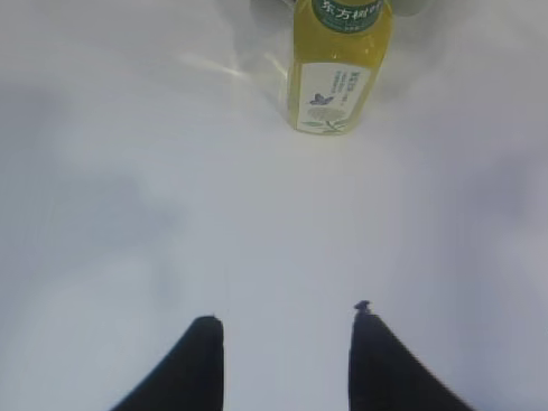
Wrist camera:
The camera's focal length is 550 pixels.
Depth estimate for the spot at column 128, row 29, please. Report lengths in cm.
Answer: 48.5
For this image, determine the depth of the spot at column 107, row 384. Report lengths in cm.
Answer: 41.6
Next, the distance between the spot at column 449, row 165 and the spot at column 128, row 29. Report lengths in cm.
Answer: 30.0
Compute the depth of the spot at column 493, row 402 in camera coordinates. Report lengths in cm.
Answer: 41.8
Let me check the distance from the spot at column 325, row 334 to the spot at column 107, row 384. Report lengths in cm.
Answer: 16.9
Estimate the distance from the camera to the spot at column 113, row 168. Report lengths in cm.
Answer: 45.6
